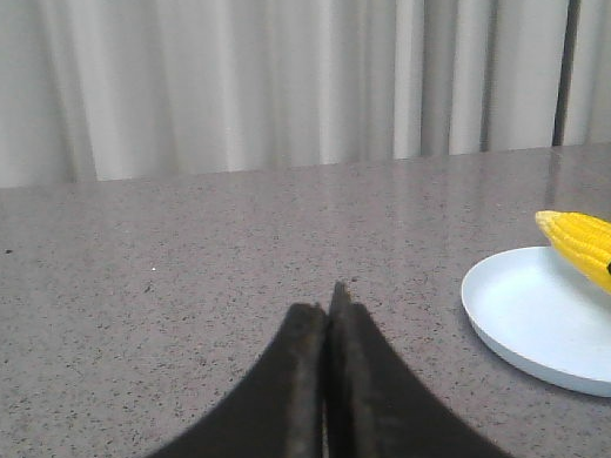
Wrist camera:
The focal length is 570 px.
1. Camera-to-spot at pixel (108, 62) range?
About 72.9 centimeters
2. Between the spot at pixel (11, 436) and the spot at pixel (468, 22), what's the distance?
About 69.8 centimeters
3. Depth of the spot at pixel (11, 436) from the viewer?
About 36.2 centimeters
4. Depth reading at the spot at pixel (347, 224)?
About 62.1 centimeters
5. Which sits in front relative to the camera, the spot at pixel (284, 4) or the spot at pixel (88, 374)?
The spot at pixel (88, 374)
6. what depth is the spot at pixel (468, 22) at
About 76.8 centimeters
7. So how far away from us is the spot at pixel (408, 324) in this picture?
About 44.2 centimeters
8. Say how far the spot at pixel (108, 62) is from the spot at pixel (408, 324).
About 51.6 centimeters
